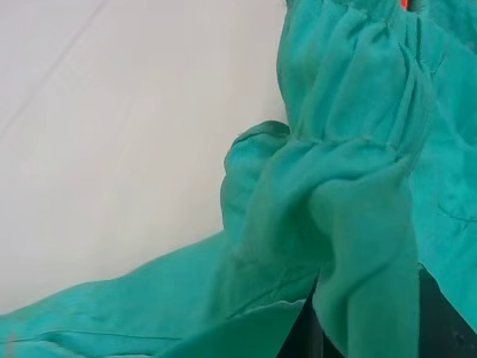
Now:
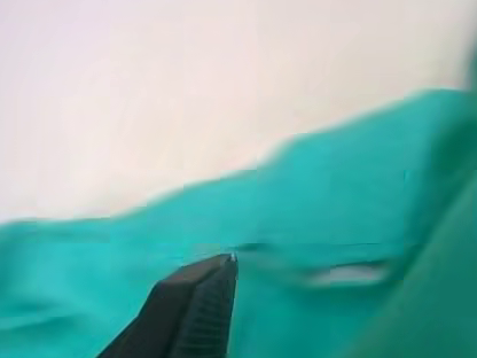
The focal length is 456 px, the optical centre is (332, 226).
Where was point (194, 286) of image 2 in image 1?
on the gripper
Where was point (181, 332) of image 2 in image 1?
on the gripper
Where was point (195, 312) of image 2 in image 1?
on the gripper
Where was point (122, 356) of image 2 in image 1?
on the gripper
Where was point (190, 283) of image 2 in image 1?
on the gripper
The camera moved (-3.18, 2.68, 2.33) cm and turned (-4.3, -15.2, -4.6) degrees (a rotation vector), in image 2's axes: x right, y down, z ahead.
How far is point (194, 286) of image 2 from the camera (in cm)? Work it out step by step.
In image 1: it moves with the camera, so can't triangulate
Depth ≈ 7.9 cm
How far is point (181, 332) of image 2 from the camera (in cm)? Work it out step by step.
In image 1: it moves with the camera, so can't triangulate
Depth ≈ 6.9 cm
